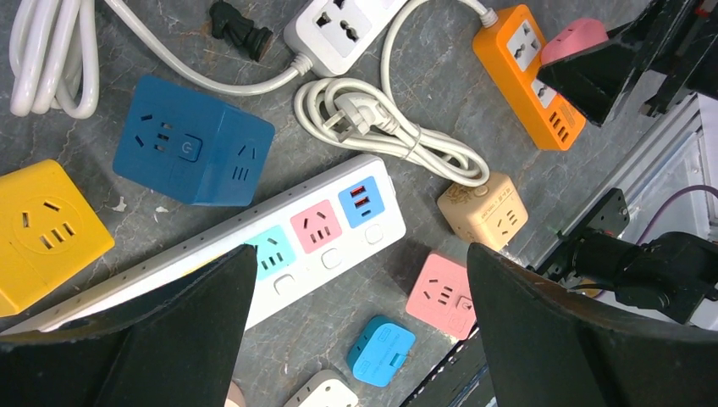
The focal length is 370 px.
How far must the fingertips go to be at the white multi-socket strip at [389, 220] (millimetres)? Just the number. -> 168
